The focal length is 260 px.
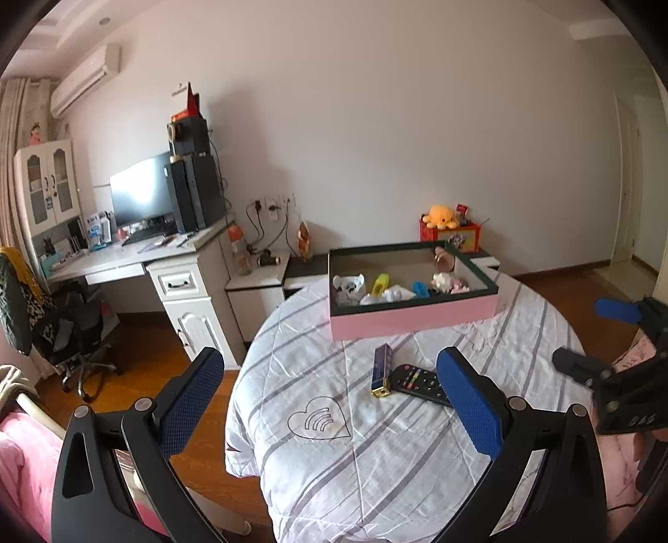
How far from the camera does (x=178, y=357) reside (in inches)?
53.78

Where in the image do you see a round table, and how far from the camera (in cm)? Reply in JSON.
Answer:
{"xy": [334, 451], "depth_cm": 21.7}

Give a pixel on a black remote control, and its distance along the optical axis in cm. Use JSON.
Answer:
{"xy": [420, 383], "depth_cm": 27.6}

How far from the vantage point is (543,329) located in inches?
12.16

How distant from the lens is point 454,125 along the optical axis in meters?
1.225

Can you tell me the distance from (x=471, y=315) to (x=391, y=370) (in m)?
0.176

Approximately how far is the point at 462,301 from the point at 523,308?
0.500ft

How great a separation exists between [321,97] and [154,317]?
2.008 metres

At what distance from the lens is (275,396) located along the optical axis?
0.953 feet

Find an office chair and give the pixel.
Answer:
[67, 330]

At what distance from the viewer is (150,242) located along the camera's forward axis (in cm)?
111.2

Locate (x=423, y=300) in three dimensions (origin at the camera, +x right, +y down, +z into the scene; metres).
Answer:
(0.142, 0.038, 0.360)

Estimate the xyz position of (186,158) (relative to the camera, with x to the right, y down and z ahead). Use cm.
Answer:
(-65.5, -53.8, 97.8)

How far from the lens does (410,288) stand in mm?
485

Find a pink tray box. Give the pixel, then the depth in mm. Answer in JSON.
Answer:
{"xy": [413, 320], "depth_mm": 368}

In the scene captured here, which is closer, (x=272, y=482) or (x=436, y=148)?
(x=272, y=482)

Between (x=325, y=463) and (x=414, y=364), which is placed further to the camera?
(x=414, y=364)

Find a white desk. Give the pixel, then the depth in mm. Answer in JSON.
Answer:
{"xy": [138, 259], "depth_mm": 959}

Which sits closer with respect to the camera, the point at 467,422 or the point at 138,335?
the point at 467,422

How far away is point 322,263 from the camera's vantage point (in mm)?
1423

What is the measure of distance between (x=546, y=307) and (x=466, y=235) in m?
1.045

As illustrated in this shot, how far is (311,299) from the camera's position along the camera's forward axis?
19.42 inches
